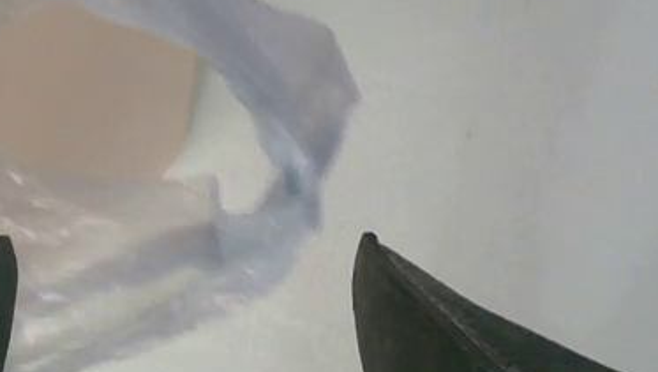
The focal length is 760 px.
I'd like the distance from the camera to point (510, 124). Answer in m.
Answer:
0.390 metres
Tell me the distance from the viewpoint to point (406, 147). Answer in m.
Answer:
0.402 metres
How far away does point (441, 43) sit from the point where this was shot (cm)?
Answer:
38.6 centimetres
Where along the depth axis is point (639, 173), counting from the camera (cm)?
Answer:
38.5 centimetres
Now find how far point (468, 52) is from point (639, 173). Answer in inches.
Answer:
3.8 inches
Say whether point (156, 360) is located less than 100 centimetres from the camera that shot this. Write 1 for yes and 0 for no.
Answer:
1
